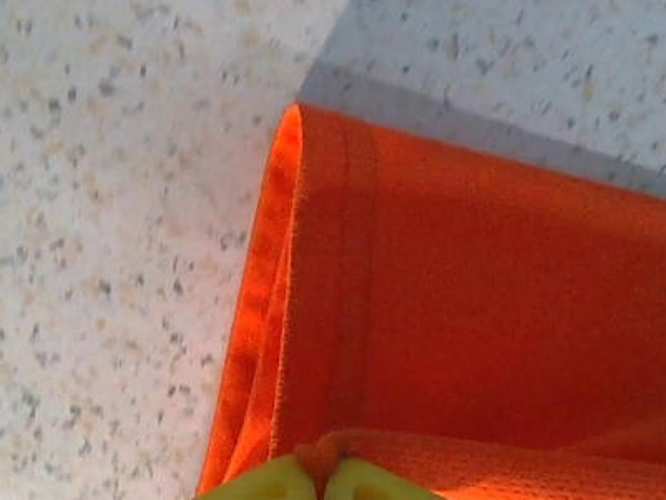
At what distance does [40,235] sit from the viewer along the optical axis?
14.8cm

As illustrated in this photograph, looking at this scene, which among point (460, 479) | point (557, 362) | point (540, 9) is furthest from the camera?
point (540, 9)

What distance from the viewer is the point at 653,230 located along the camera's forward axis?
15.8 cm

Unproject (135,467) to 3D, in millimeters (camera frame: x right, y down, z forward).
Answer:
(-50, 55, 159)

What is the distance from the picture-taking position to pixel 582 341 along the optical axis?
14.6 cm

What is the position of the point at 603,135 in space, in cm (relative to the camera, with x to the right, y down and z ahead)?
(7.4, -3.1, 17.9)

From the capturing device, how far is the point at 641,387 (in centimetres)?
14.8

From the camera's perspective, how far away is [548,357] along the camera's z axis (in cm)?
14.3

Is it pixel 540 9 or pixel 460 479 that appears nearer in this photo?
pixel 460 479

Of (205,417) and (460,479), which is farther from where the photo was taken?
(205,417)

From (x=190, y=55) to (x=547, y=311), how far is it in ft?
0.331

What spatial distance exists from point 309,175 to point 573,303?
0.224 feet

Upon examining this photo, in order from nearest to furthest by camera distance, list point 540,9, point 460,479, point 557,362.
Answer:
1. point 460,479
2. point 557,362
3. point 540,9

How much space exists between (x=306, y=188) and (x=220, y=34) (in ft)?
0.177

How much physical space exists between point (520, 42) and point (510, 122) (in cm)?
2.1

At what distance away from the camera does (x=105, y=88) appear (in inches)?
5.83

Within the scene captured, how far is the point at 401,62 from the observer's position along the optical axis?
0.538 feet

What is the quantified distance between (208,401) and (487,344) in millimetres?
71

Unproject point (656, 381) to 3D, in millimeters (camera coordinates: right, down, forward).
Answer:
(74, 30, 149)

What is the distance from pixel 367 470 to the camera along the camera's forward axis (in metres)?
0.084

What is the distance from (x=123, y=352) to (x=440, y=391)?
0.251 ft

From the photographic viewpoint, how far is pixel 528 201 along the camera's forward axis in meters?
0.149
